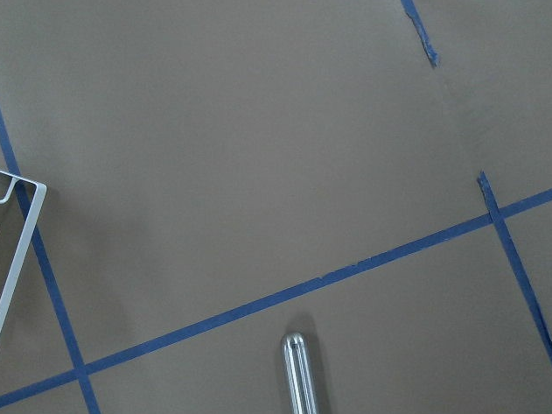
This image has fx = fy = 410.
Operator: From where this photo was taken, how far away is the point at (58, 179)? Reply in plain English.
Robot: About 15.0in.
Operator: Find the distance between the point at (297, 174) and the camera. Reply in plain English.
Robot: It's roughly 14.7in from the lens.
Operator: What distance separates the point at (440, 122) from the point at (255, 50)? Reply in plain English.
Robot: Estimated: 7.2in.
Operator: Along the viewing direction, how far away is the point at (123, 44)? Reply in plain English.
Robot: The camera is 15.3in from the point at (123, 44).
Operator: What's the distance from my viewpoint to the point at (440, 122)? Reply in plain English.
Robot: 14.6in, roughly.
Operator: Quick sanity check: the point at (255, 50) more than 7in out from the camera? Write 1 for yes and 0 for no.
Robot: 1
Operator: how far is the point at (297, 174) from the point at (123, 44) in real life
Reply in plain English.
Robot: I'd say 8.2in.
